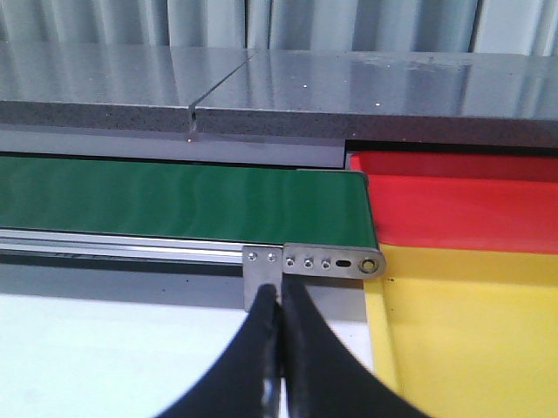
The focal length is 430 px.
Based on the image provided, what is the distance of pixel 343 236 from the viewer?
35.5cm

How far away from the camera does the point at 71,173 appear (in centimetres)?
46.9

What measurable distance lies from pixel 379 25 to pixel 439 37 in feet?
0.541

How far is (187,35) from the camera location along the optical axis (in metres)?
1.230

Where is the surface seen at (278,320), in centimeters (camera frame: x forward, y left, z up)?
(9.2, -0.1, -2.6)

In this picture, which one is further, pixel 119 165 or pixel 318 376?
pixel 119 165

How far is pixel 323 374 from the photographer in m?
0.071

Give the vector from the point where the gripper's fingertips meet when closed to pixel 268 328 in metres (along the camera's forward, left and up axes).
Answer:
(-0.029, 0.005, 0.006)

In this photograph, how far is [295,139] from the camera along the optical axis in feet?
2.064

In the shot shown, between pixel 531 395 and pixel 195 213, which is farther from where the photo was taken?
pixel 195 213

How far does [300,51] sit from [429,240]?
839 millimetres

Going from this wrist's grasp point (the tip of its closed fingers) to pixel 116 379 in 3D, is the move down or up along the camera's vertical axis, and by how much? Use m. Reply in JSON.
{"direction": "down", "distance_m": 0.099}

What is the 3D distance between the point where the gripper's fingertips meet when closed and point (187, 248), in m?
0.250

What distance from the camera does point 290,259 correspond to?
0.344m

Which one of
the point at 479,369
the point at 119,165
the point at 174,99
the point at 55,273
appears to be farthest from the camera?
the point at 174,99

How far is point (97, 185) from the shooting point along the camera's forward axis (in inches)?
17.39

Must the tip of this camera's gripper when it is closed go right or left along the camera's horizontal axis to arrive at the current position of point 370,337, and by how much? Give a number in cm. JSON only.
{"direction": "right", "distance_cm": 6.7}

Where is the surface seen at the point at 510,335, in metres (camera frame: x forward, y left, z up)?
(0.346, -0.187, -0.109)

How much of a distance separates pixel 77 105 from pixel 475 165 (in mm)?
577

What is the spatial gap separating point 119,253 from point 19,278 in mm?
137

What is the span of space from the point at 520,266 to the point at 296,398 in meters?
0.393

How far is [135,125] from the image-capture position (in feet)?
2.091

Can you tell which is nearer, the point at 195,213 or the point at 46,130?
the point at 195,213

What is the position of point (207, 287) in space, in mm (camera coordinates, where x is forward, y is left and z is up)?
(406, 65, -84)

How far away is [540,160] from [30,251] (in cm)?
61.9

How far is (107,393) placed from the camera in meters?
0.304

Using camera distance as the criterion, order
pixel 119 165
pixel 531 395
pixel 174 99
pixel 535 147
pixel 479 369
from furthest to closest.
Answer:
pixel 174 99, pixel 535 147, pixel 119 165, pixel 479 369, pixel 531 395
